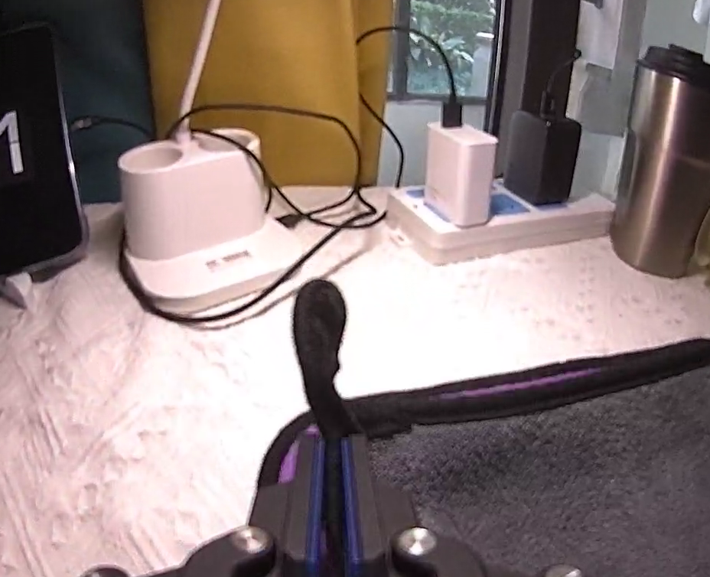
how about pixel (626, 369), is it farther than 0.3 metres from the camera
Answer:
no
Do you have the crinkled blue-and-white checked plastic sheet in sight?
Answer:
no
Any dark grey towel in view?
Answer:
yes
